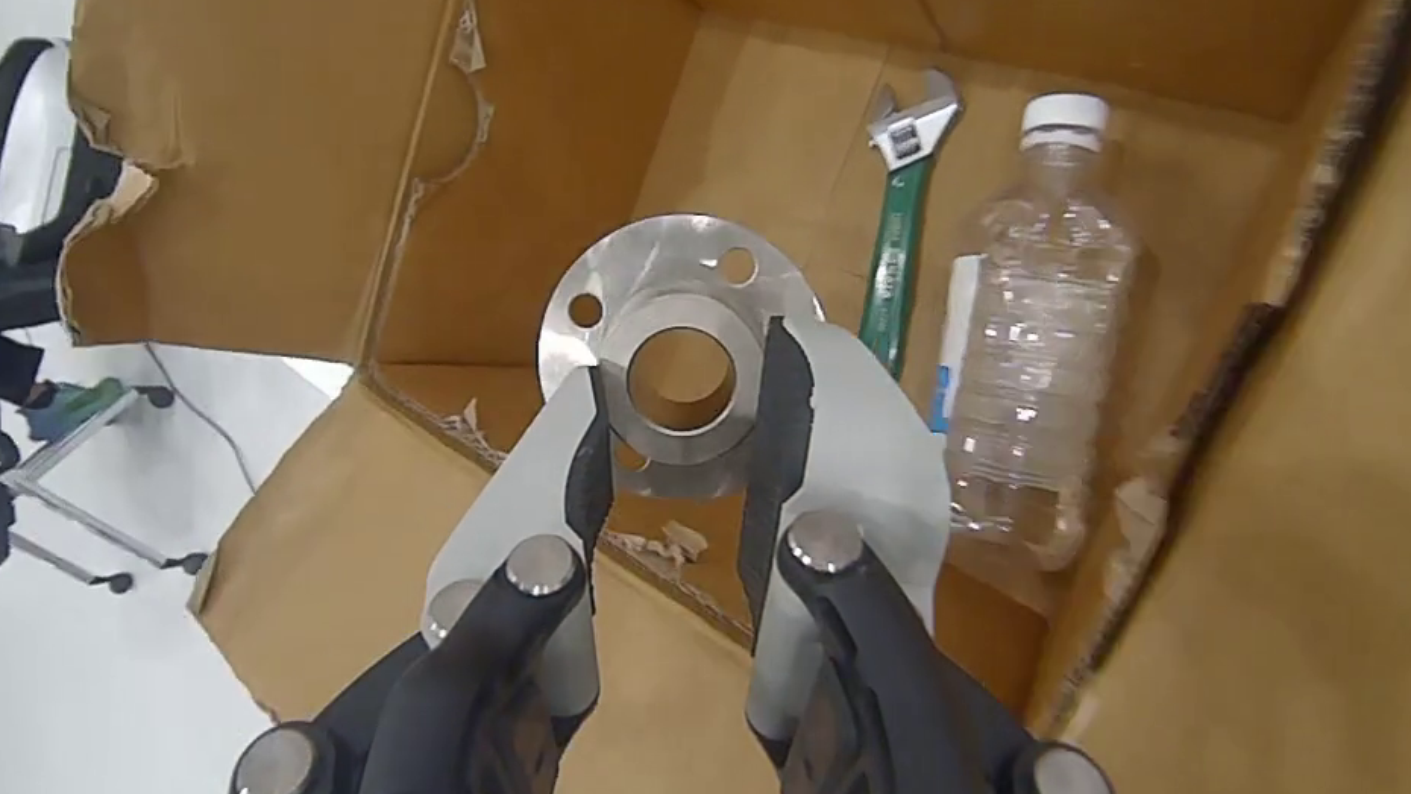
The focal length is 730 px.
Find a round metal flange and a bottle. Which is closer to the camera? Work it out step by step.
Round metal flange: at (688, 263), depth ≈ 13.3 cm
Bottle: at (1038, 292), depth ≈ 27.4 cm
Depths: 13.3 < 27.4
Answer: round metal flange
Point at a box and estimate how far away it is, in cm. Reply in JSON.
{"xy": [390, 52], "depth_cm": 29.5}
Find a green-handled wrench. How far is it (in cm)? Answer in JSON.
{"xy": [909, 135], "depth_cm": 34.6}
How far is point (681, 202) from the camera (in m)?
0.421
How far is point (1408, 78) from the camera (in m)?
0.140
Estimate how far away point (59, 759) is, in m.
2.192
